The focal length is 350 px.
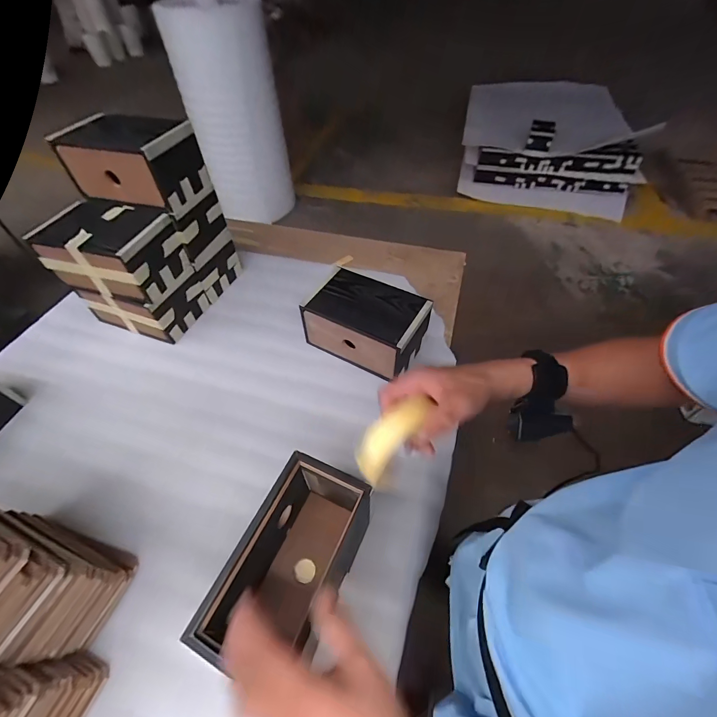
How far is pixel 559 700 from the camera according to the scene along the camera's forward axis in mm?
246

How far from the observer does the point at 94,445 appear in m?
0.587

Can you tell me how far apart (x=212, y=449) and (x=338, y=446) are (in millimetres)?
211

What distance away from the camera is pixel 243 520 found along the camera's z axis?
0.519 m

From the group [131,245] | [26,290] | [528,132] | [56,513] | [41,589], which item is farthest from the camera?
[528,132]

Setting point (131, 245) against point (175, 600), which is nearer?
point (175, 600)

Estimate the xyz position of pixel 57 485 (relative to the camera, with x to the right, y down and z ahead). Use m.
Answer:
(-0.472, 0.199, 0.540)

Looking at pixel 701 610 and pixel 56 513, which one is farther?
pixel 56 513

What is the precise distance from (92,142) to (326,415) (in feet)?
2.075

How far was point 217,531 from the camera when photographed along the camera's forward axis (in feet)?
1.674

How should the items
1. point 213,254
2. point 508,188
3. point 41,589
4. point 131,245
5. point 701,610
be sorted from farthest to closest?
point 508,188 → point 213,254 → point 131,245 → point 41,589 → point 701,610

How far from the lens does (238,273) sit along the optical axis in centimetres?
85.6

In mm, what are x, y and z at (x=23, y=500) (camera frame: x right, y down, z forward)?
(-509, 216, 522)

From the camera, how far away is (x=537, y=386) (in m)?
0.378

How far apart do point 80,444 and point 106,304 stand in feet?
0.942

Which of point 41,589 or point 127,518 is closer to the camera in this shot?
point 41,589

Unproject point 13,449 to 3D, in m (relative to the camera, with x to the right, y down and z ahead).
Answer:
(-0.588, 0.155, 0.583)

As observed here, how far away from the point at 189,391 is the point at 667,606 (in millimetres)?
673

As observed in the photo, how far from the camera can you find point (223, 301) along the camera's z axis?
0.802 metres

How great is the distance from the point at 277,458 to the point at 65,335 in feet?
1.891

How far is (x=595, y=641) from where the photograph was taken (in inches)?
9.20

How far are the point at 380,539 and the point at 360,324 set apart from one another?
34.1cm

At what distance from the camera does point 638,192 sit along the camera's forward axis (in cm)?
212.5
